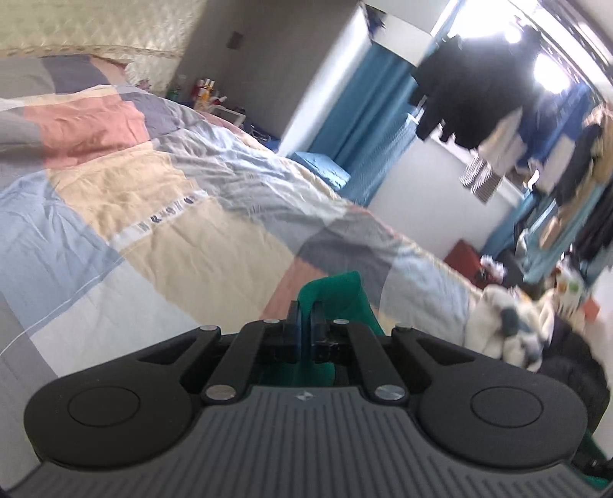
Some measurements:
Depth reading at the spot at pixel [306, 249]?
Looks like 0.548 m.

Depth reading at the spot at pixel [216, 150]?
Looks like 0.655 m.

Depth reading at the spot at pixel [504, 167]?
Looks like 1.322 m.

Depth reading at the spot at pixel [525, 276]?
Looks like 1.294 m.

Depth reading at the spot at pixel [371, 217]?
Looks like 0.813 m.

